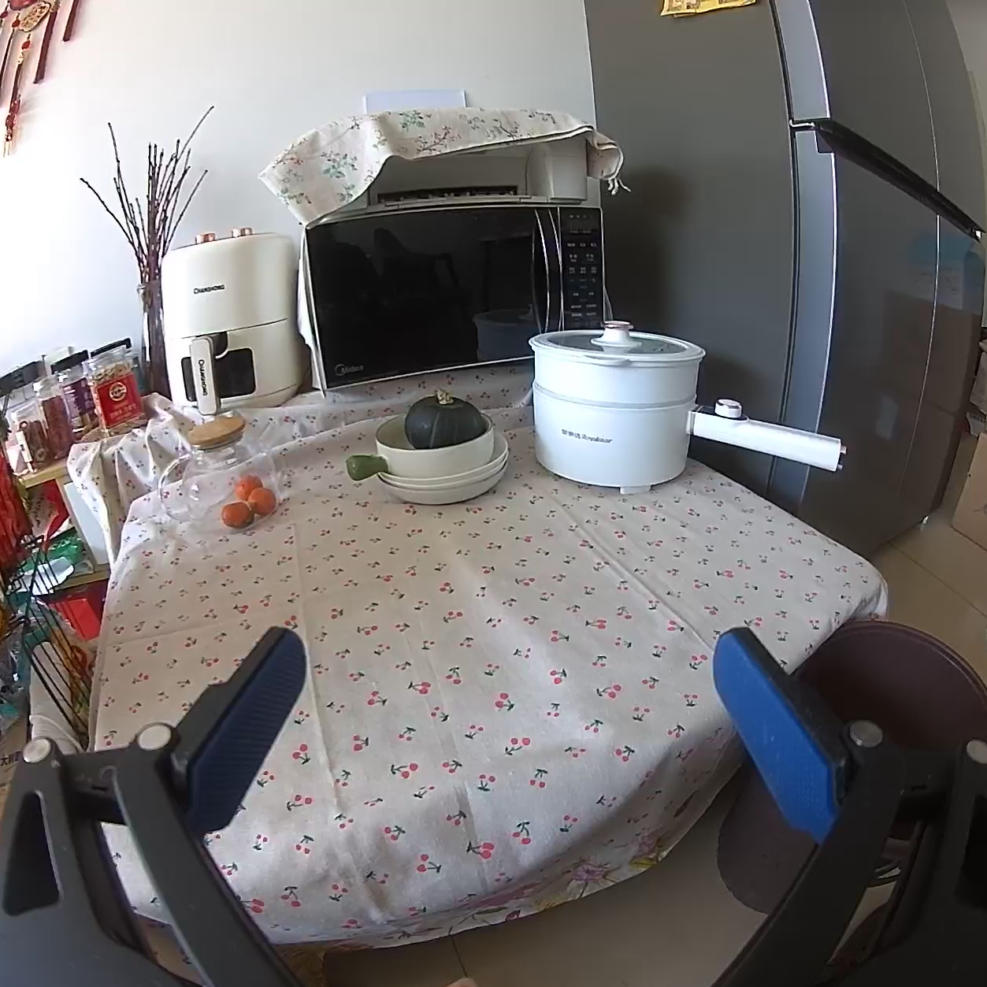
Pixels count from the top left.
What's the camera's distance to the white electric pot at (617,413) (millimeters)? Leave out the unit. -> 530
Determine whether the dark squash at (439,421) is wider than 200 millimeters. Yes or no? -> no
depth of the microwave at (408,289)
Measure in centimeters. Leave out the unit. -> 60.8
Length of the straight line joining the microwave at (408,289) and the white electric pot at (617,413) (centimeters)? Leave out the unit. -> 32.9
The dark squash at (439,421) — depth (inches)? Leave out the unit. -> 21.8
